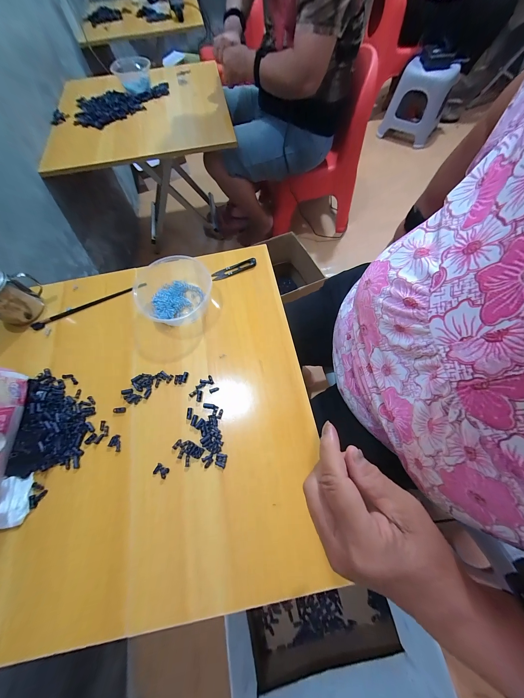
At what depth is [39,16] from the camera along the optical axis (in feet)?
2.549

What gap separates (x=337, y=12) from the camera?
552 millimetres

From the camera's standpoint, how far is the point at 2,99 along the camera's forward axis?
0.652 m

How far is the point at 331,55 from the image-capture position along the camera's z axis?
61.8 centimetres

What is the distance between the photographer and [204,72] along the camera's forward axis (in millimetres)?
888

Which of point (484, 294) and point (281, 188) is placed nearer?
point (484, 294)

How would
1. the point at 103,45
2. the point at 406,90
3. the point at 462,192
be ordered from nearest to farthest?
the point at 462,192 < the point at 103,45 < the point at 406,90

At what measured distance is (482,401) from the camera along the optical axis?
16.3 centimetres

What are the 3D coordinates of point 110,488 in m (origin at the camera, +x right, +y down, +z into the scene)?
(-0.233, 0.214, 0.351)

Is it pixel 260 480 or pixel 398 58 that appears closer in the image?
pixel 260 480

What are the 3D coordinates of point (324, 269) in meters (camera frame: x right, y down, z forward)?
(0.304, -0.387, 1.108)

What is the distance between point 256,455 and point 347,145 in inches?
45.52

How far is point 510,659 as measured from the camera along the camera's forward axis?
0.150m

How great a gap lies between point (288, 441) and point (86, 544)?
31.9 centimetres

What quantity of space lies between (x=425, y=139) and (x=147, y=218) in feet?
6.018

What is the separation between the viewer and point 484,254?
164 mm

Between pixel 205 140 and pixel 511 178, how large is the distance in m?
1.023

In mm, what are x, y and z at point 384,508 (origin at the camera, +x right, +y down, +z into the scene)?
(91, 118, 170)

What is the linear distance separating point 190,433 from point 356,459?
0.273 m

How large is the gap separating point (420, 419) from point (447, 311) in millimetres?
102

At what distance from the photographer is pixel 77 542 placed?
324mm

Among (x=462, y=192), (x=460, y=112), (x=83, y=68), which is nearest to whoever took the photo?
(x=462, y=192)

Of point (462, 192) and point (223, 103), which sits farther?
point (223, 103)
